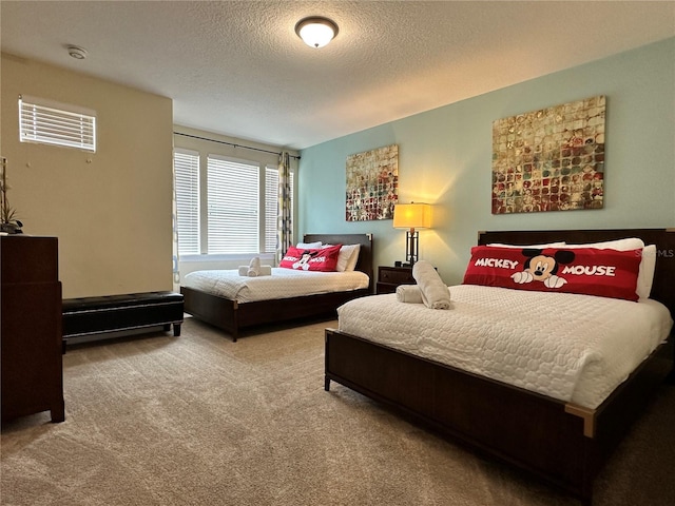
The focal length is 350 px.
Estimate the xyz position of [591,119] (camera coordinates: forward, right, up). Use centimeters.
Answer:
(312, 223, 117)

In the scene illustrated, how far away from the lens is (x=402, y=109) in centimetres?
434

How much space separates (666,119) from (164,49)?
13.5ft

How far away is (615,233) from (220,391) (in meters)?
3.35

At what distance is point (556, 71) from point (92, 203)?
15.5ft

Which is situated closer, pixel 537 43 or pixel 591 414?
pixel 591 414

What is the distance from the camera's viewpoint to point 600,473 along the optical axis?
5.27 ft

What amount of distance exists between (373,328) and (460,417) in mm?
667

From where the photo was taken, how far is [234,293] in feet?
12.2

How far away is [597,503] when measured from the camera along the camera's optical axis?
1425 mm

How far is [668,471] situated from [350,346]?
64.4 inches

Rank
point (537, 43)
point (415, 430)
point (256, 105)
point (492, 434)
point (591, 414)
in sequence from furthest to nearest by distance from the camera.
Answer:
point (256, 105) → point (537, 43) → point (415, 430) → point (492, 434) → point (591, 414)

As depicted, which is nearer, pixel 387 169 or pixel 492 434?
pixel 492 434

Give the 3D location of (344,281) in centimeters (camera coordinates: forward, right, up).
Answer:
(461, 9, -38)

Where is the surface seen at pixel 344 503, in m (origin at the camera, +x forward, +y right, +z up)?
(1.41, 0.03, -1.00)

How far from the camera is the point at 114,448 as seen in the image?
5.82ft

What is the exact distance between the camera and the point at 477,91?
379 cm

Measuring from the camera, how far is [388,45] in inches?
114

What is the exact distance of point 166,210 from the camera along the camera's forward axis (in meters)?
4.17

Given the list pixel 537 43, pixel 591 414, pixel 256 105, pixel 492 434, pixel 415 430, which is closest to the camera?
pixel 591 414

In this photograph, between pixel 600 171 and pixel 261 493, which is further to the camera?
pixel 600 171

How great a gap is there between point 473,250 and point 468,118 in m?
1.62

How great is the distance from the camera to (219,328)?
4.09 metres
